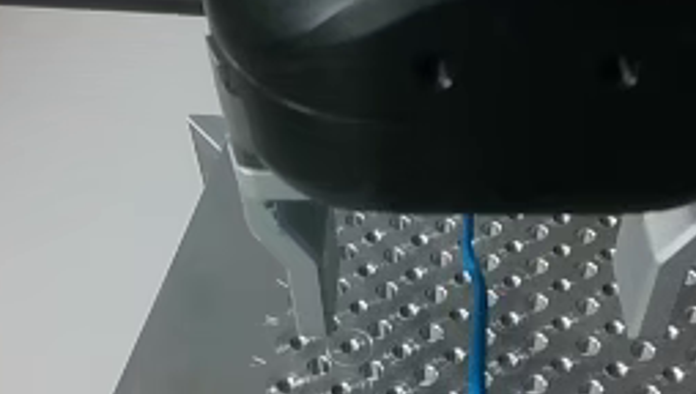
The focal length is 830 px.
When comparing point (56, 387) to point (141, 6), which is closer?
point (141, 6)

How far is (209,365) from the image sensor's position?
1.023ft

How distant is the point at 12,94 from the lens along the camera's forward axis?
5.513 feet

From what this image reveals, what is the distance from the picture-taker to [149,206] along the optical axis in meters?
1.44

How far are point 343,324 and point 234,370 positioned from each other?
4.4 centimetres

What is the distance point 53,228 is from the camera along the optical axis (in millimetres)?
1414

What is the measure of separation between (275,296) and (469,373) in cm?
8.7

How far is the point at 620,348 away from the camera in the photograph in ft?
0.99

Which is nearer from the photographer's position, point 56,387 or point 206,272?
point 206,272

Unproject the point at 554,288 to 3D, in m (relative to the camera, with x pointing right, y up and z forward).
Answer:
(0.084, -0.037, 0.331)

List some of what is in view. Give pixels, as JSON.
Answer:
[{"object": "cable", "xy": [478, 357]}]

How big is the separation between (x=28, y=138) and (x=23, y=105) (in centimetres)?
10.3

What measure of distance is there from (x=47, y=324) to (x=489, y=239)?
41.90 inches

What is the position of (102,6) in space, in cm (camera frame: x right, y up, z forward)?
(-16.8, 13.0, 60.9)

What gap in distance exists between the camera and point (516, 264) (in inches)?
13.32

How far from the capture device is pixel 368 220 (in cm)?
36.5

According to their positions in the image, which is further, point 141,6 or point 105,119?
point 105,119

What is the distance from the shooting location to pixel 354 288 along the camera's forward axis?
333 millimetres
